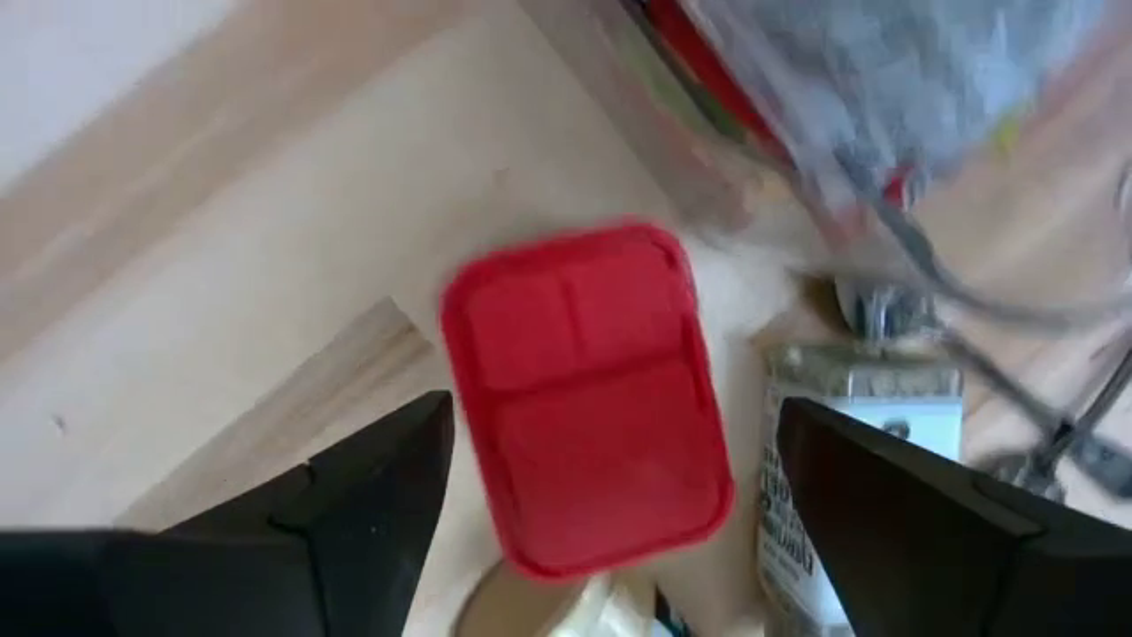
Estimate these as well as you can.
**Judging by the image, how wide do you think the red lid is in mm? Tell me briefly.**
The red lid: about 46 mm.

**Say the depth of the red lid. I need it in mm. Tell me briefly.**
I'd estimate 106 mm.

